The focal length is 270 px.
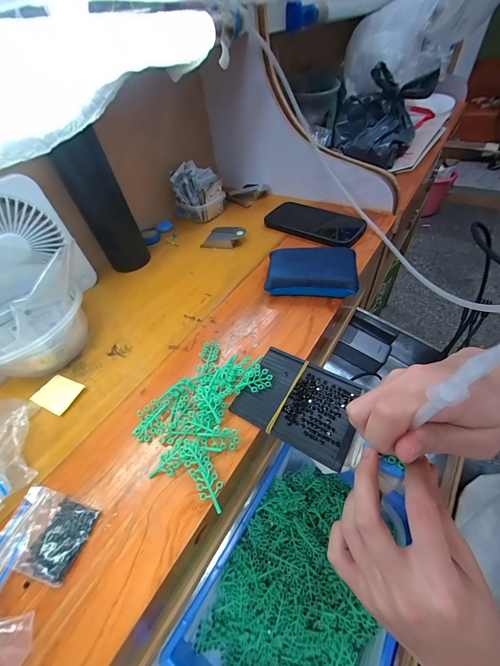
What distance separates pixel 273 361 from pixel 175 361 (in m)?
0.112

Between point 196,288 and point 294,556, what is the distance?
0.359 m

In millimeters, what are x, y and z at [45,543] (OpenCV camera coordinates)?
(-154, 158, 203)

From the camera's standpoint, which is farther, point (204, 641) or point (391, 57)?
point (391, 57)

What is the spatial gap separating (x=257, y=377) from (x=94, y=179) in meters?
0.329

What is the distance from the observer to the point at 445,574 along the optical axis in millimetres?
157

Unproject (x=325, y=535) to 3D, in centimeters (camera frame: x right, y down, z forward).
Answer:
(9.5, 25.5, 34.0)

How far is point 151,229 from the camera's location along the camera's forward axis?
0.489 meters

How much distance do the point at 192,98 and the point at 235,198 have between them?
0.571 ft

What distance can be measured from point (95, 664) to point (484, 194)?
109.08 inches

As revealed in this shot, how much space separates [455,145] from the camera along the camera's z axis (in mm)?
630

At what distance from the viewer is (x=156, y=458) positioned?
0.239 meters

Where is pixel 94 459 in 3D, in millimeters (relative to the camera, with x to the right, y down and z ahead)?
(-141, 115, 244)

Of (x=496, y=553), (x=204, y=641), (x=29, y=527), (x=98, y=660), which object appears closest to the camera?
(x=98, y=660)

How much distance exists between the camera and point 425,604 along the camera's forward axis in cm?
15.6

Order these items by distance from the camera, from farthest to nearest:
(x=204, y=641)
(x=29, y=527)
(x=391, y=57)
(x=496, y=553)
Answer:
(x=391, y=57)
(x=204, y=641)
(x=496, y=553)
(x=29, y=527)

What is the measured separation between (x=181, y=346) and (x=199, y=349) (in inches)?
0.92

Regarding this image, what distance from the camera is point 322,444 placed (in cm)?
22.8

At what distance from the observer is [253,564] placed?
1.075 feet

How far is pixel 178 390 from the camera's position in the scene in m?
0.270

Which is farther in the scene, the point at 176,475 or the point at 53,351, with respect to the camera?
the point at 53,351

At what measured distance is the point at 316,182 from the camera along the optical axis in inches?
19.14

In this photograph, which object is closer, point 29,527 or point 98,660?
point 98,660
